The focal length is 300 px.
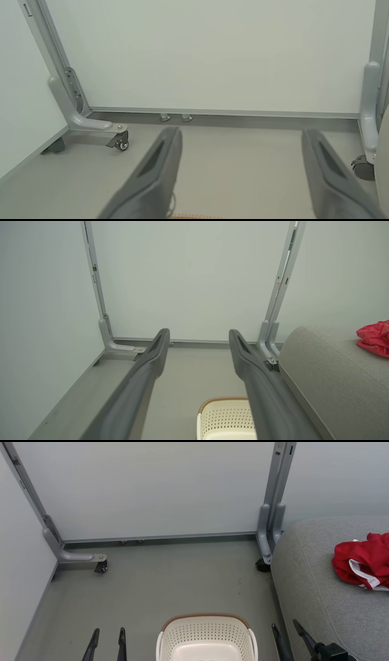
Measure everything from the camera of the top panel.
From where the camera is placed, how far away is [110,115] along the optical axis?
118.5cm

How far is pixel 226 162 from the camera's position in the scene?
0.866m

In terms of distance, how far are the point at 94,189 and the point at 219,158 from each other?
0.361 metres

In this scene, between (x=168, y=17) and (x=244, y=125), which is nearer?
(x=168, y=17)

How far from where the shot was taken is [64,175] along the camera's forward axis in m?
0.970

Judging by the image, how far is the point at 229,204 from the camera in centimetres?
73.2

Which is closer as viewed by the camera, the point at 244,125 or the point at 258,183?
the point at 258,183

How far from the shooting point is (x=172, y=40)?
91.2cm

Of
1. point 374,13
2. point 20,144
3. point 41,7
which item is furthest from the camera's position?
point 41,7

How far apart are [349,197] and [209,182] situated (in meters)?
0.759

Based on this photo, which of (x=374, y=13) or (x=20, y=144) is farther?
(x=20, y=144)

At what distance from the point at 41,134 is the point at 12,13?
0.352 meters

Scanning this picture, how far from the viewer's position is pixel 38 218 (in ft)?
2.716

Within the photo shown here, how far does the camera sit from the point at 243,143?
928 mm

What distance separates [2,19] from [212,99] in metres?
0.606

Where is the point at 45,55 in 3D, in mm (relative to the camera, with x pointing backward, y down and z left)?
(-970, -163, 446)

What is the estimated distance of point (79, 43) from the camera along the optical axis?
103.7 cm

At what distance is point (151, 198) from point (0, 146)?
3.003 feet

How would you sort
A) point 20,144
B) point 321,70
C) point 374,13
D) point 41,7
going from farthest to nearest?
point 41,7 → point 20,144 → point 321,70 → point 374,13

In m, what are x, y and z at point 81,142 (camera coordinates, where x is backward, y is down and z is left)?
(-1.101, 0.117, 0.391)

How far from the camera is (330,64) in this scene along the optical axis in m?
0.783

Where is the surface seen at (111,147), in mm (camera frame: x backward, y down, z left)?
(-981, 119, 258)

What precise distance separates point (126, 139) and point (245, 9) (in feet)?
1.799
